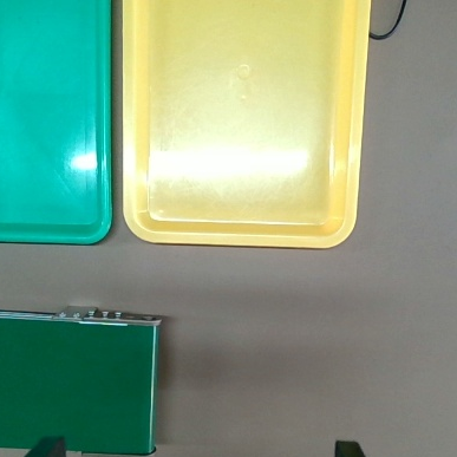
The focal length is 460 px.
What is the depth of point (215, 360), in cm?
56.7
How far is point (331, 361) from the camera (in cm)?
57.2
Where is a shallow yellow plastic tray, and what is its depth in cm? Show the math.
Pixel: (246, 89)
Endpoints: (124, 123), (361, 123)
Span in the image = 361 - 124 = 237 px
Real span ≈ 26.3 cm
Distance from the camera = focal length × real span / span in the image = 460 × 26.3 / 237 = 51.0 cm
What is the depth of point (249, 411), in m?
0.579
